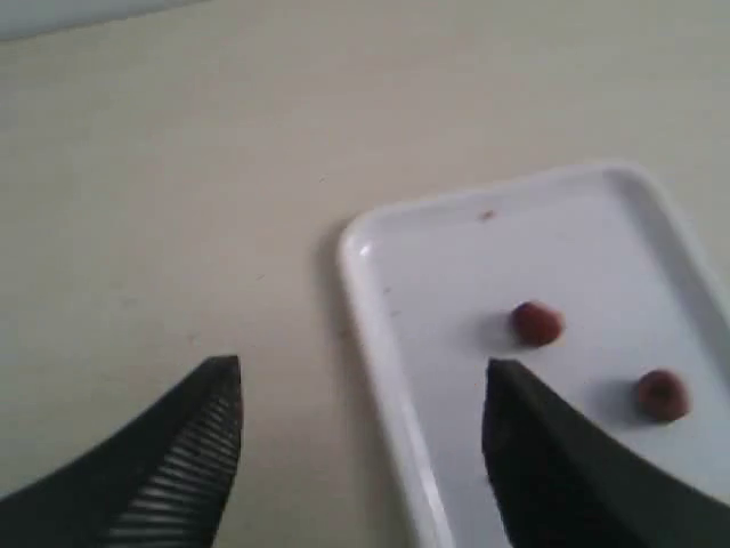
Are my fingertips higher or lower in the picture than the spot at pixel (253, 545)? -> Higher.
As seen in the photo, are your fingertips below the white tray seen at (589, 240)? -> Yes.
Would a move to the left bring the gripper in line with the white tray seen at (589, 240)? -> No.
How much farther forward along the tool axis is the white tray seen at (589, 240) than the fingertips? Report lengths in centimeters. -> Approx. 22.2cm.
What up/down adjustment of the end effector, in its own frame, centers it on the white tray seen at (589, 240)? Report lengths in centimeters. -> 4.3cm down.
